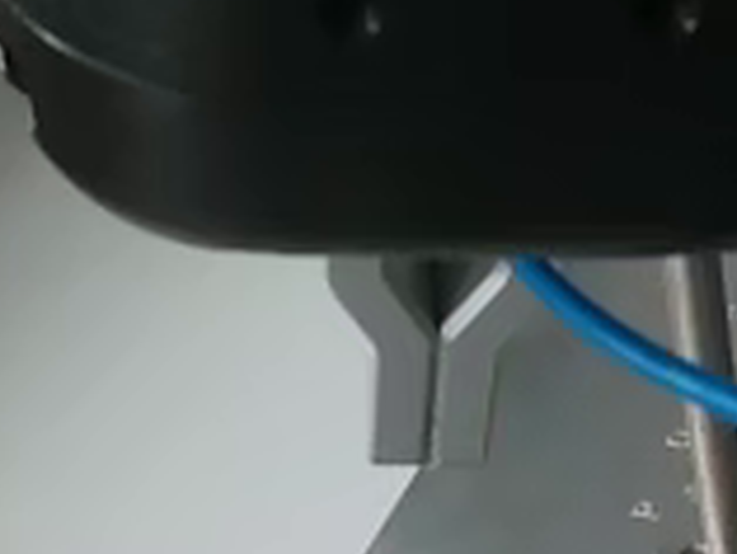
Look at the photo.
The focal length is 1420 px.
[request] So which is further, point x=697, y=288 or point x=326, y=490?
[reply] Point x=326, y=490.
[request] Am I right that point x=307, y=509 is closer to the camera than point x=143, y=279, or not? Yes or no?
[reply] Yes.
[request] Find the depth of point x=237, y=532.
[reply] 138 cm.
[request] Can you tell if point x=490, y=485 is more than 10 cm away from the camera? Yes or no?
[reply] Yes.
